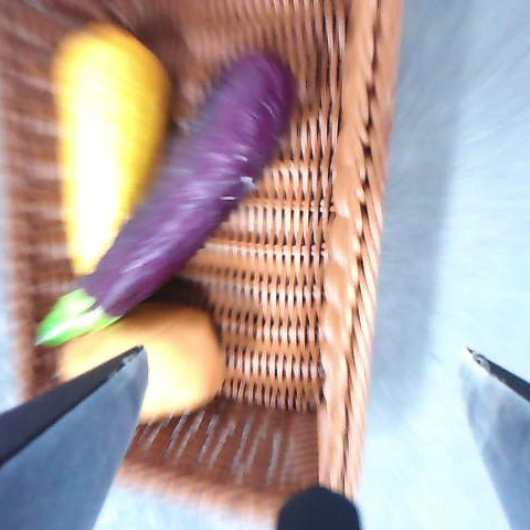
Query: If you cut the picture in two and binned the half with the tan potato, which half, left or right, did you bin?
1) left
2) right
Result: 1
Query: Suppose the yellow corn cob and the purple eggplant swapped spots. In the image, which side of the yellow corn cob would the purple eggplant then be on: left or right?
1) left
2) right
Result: 1
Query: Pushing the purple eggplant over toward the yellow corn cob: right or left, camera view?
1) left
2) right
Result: 1
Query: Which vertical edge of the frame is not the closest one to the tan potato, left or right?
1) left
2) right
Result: 2
